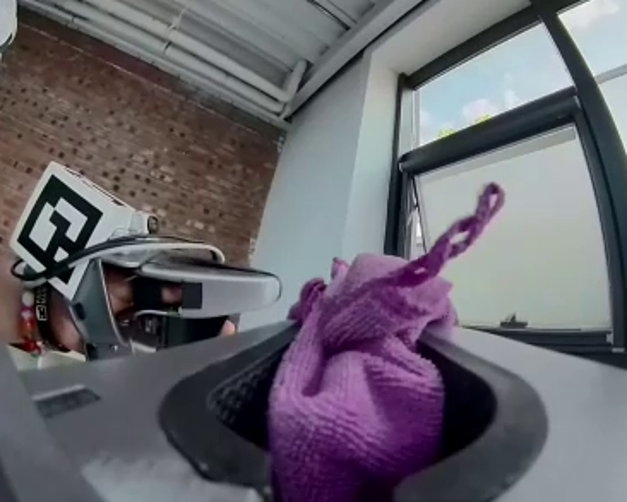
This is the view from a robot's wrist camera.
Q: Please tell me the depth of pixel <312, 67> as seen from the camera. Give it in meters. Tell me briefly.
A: I'd estimate 1.70 m.
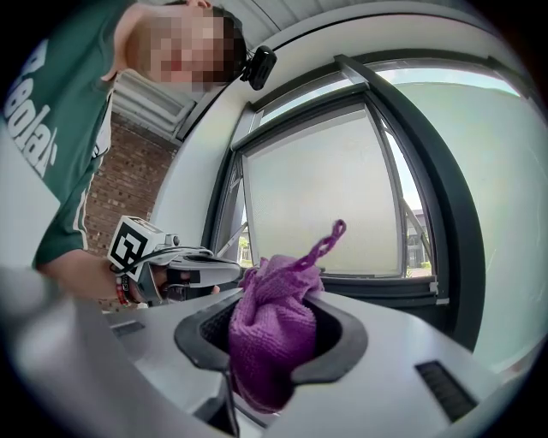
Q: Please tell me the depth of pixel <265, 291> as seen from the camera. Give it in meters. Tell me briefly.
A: I'd estimate 0.08 m.
